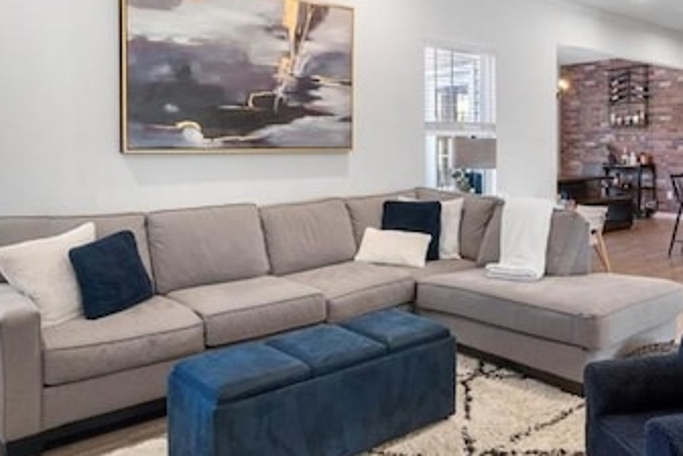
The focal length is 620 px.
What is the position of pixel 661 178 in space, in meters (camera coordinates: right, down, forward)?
(5.24, -0.80, 9.53)

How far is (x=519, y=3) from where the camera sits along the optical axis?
221 inches

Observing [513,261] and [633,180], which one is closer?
[513,261]

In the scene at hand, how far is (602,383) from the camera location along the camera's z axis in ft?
7.22

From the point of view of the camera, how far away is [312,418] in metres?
2.39

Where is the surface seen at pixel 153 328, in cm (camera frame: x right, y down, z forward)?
(-80, 42, 297)

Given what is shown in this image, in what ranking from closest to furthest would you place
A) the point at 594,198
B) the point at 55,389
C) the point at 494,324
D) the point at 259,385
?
the point at 259,385 < the point at 55,389 < the point at 494,324 < the point at 594,198

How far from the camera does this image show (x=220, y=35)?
395 cm

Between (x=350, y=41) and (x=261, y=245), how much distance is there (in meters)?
1.66

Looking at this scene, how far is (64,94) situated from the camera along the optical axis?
3568 mm

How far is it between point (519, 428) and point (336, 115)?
2.59m

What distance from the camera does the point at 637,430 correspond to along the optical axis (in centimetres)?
206

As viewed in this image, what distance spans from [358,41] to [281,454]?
10.4 ft

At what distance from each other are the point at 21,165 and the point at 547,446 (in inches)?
115

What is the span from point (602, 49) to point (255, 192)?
4530 millimetres

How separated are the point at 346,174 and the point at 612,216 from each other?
207 inches

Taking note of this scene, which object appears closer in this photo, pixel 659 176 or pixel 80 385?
pixel 80 385

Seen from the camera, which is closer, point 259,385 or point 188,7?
point 259,385

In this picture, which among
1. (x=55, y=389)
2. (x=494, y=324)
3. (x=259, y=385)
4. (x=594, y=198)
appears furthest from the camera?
(x=594, y=198)

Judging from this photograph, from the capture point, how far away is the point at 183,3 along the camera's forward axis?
3.80 meters

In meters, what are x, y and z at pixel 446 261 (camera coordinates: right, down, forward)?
(0.71, 0.21, 4.15)

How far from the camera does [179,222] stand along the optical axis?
12.2 feet

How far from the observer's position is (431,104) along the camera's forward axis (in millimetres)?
5182
